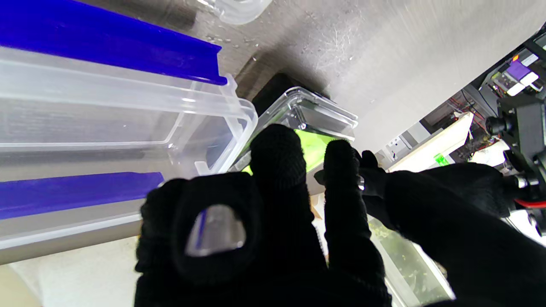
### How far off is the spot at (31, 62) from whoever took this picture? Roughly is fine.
8 centimetres

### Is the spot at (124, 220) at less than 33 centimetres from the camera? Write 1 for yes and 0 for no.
1

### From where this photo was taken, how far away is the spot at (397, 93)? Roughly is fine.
42 centimetres

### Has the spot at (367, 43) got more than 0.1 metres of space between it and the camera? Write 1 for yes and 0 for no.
1

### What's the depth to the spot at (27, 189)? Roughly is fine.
16 centimetres

